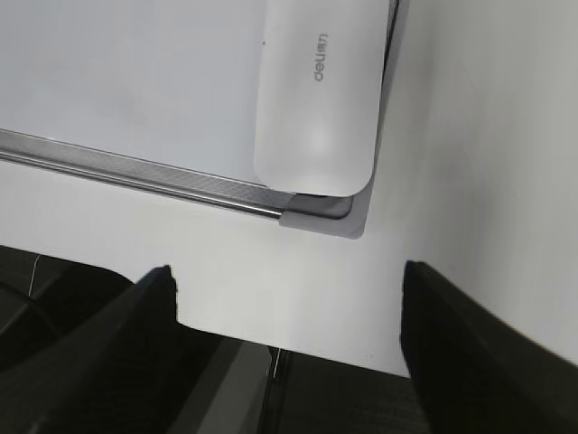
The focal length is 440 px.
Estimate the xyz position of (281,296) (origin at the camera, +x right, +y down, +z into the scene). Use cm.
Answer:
(-0.6, 6.0, 27.6)

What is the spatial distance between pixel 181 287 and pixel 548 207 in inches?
8.91

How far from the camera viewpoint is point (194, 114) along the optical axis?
0.878 ft

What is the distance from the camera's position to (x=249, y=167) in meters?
0.27

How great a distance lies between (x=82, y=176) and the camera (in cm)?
27.9

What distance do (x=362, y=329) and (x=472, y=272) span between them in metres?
0.07

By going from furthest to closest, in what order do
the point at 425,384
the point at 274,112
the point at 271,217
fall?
the point at 271,217 > the point at 274,112 > the point at 425,384

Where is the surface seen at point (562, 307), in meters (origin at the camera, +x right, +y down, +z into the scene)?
(0.158, 0.063, 0.261)

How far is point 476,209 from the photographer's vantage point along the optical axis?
263 mm

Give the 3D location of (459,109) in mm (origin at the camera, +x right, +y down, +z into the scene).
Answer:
(99, -53, 263)

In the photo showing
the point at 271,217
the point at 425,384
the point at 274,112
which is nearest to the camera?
the point at 425,384

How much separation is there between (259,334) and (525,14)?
0.25 metres

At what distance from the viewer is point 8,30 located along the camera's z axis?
278mm

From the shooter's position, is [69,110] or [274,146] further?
[69,110]

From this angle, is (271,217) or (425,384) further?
(271,217)

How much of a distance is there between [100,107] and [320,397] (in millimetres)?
233

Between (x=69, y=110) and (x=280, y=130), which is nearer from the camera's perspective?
(x=280, y=130)

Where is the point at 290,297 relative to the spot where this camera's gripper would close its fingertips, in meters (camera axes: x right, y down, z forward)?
(0.001, 0.035, 0.154)

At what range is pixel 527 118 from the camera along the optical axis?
25.9 centimetres

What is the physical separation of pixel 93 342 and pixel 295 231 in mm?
196

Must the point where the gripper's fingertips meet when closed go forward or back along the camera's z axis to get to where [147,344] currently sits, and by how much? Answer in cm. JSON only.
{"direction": "back", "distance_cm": 2.3}

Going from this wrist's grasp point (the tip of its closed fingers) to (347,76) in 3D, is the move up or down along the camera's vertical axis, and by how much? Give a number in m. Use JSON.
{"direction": "up", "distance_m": 0.087}

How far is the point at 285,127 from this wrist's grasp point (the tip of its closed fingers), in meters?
0.12

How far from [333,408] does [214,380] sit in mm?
82

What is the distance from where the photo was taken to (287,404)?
30.2 cm

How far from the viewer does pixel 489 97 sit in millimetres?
261

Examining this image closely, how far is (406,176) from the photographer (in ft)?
0.88
